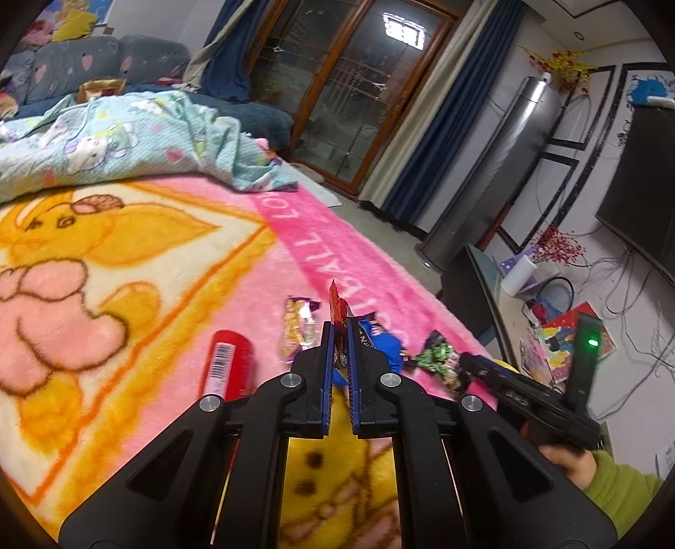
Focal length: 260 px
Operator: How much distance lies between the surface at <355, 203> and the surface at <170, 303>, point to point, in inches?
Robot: 86.6 in
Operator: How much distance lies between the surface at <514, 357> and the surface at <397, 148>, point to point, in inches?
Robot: 69.3 in
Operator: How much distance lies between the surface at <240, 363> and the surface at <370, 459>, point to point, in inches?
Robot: 4.8 in
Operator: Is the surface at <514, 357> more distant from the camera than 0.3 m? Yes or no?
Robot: Yes
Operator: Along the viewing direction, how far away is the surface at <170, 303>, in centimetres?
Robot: 18.6 cm
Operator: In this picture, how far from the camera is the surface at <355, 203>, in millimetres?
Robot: 2275 mm
